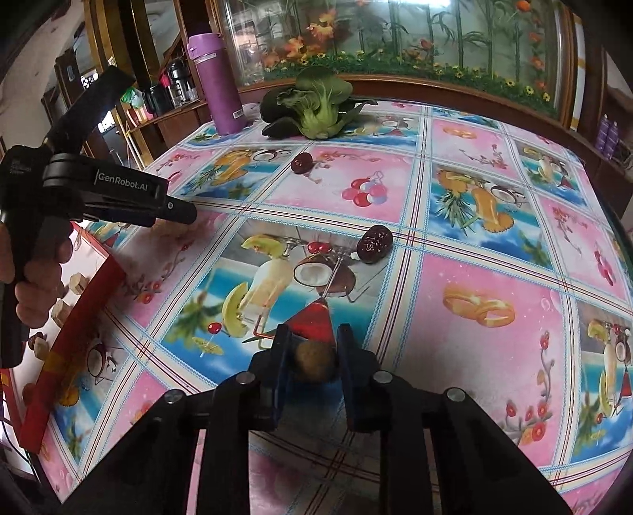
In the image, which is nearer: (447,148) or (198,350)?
(198,350)

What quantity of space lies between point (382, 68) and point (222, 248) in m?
1.169

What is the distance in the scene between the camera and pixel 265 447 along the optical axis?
0.310 ft

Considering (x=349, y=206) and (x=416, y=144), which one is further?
(x=416, y=144)

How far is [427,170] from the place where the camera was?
0.223 m

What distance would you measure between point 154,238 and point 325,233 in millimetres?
179

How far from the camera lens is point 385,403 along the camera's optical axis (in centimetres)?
6.9

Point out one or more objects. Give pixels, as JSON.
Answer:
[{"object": "red tray", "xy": [75, 321]}]

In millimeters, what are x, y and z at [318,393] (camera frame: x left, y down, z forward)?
(-3, 62, 110)

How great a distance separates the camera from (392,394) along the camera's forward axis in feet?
0.224

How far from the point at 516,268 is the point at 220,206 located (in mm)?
267

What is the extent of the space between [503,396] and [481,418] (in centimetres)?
6.7

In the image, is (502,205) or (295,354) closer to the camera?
(295,354)

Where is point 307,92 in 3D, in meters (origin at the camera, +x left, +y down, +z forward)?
(0.008, -0.220, 0.250)

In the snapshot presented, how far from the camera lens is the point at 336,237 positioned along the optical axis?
0.175 m

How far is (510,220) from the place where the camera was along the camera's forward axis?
0.165 metres

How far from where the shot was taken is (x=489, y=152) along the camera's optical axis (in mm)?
244

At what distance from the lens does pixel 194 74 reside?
0.986m
